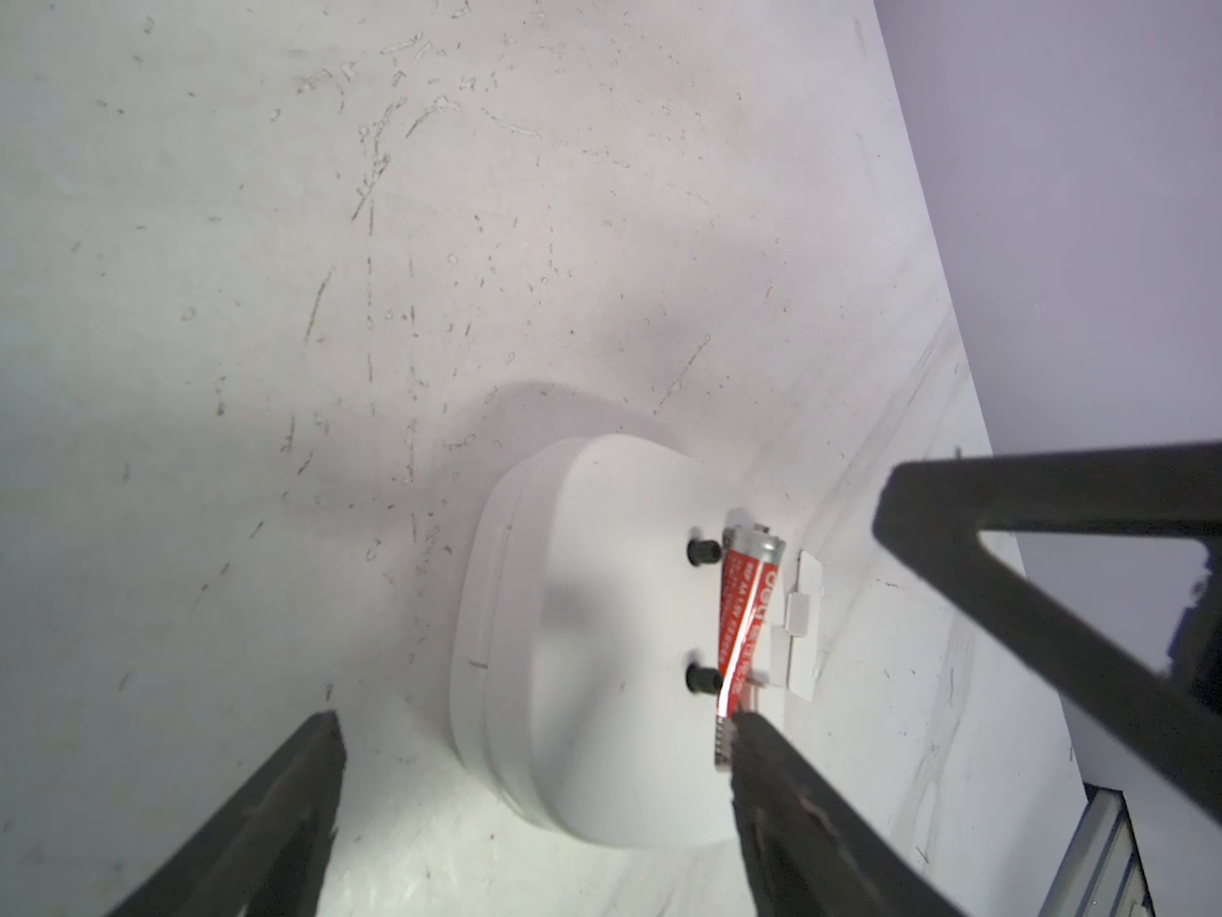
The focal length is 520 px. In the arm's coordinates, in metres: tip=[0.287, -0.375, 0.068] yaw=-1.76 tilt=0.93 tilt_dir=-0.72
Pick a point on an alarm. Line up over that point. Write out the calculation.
Alarm: pixel (575, 635)
Spot straight below the gripper: (507, 731)
Offset right in the image: about 0.014 m
Offset up in the image: about 0.017 m
Image right, in the arm's axes = (cos(yaw), sin(yaw)) = (cos(-1.76), sin(-1.76)) = (-0.188, -0.982)
Image up, in the arm's axes = (-sin(yaw), cos(yaw)) = (0.982, -0.188)
Move = offset right * image right + offset up * image up = 0.014 * (-0.188, -0.982) + 0.017 * (0.982, -0.188) = (0.014, -0.017) m
Goal = tip + move = (0.287, -0.375) + (0.014, -0.017) = (0.301, -0.392) m
Length of the move = sqrt(0.014^2 + (-0.017)^2) = 0.022 m
Lined up already (within 0.02 m)? 0.022 >= 0.02, so no
